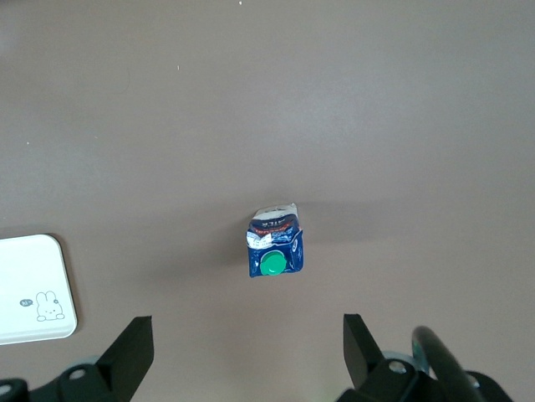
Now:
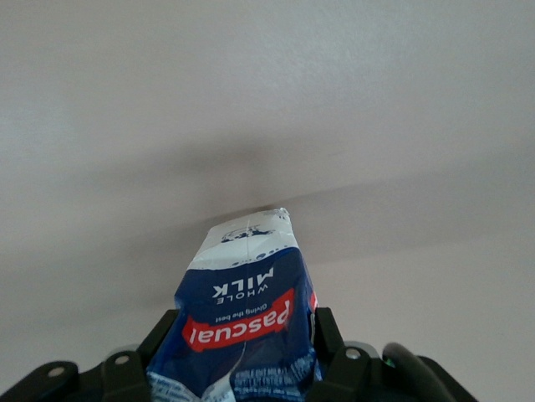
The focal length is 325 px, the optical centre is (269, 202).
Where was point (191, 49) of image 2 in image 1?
[248, 136]
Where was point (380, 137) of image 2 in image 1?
[343, 183]
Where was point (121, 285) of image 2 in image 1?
[196, 259]
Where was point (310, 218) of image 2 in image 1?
[305, 225]
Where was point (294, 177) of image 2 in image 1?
[297, 202]
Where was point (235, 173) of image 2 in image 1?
[265, 198]
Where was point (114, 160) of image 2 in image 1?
[203, 188]
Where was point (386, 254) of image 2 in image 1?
[348, 248]
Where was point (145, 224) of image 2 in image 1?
[214, 224]
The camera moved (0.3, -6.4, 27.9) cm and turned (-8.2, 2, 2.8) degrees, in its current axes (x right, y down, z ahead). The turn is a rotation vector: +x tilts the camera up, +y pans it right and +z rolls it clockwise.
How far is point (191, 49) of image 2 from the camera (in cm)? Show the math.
Match in image 1: (248, 136)
Lens distortion: small
Corrected for the turn = (248, 136) rotated by (8.2, -2, -2.8) degrees = (231, 87)
Parallax in x = 231 − 191 = 40 px
Pixels from centre = 231 − 269 = -38 px
Depth = (focal length × move right − pixels from centre × move ahead) / parallax = (325 × 0.3 − (-38) × 27.9) / 40 = (97.5 − (-1060.2)) / 40 = 1157.7 / 40 = 28.9 cm
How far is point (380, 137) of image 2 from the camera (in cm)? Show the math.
Match in image 1: (343, 183)
Lens distortion: small
Corrected for the turn = (343, 183) rotated by (8.2, -2, -2.8) degrees = (330, 133)
Parallax in x = 330 − 380 = -50 px
Pixels from centre = 330 − 269 = 61 px
Depth = (focal length × move right − pixels from centre × move ahead) / parallax = (325 × 0.3 − 61 × 27.9) / (-50) = (97.5 − 1701.9) / (-50) = -1604.4 / (-50) = 32.1 cm
